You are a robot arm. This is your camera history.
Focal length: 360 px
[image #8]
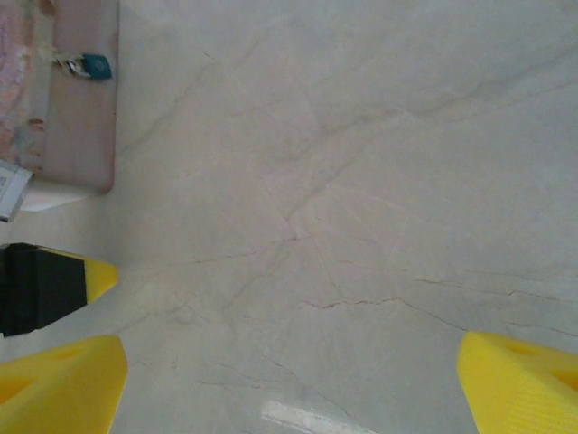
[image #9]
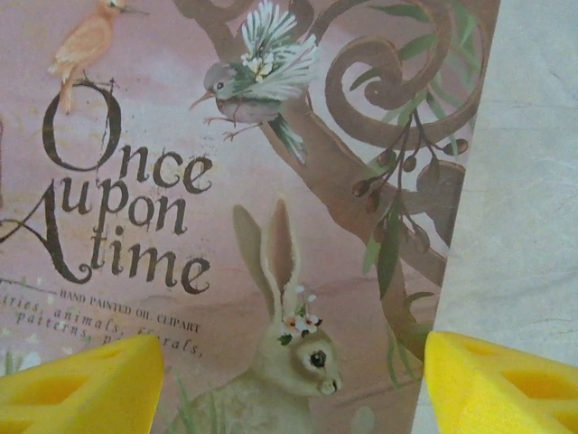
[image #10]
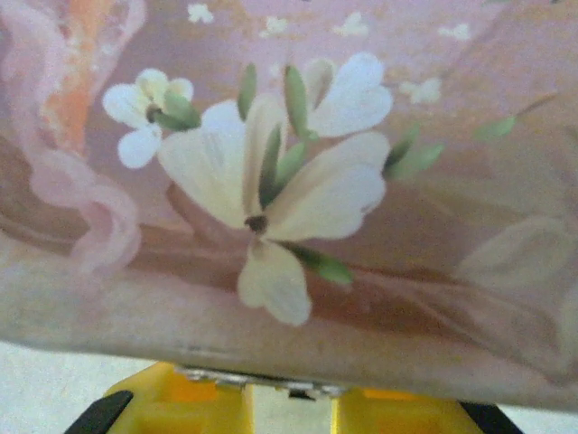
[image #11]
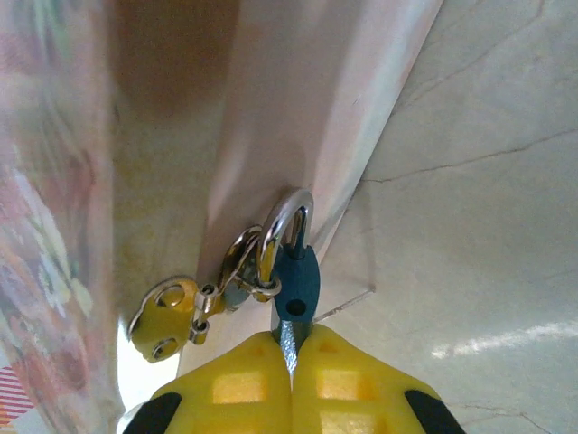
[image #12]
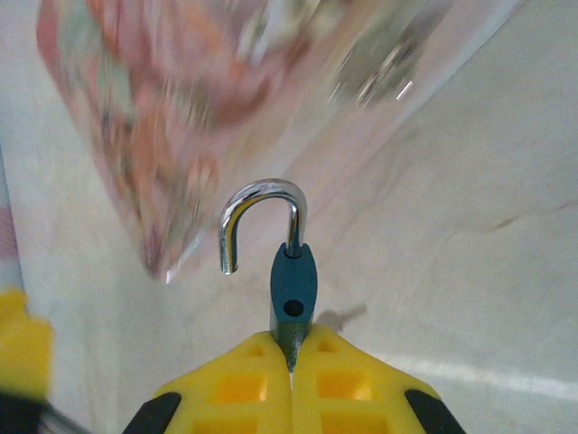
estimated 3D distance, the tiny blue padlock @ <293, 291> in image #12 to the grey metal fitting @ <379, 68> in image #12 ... 0.130 metres.
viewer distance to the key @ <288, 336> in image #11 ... 0.085 metres.
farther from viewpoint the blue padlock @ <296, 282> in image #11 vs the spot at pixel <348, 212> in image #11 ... The spot at pixel <348, 212> in image #11.
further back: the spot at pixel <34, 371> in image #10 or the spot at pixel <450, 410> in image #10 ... The spot at pixel <34, 371> in image #10.
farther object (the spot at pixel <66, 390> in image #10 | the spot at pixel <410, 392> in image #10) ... The spot at pixel <66, 390> in image #10.
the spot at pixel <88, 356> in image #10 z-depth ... 0.124 metres.
